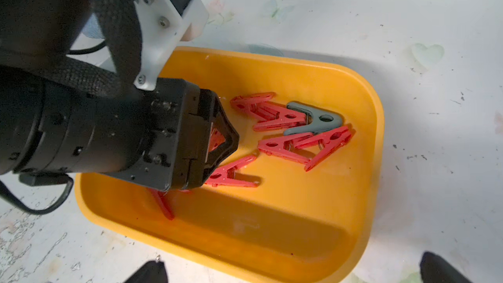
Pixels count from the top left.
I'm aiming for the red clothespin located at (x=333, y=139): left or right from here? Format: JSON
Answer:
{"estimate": "right"}
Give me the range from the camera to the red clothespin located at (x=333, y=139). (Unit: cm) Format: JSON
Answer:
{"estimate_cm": 25.8}
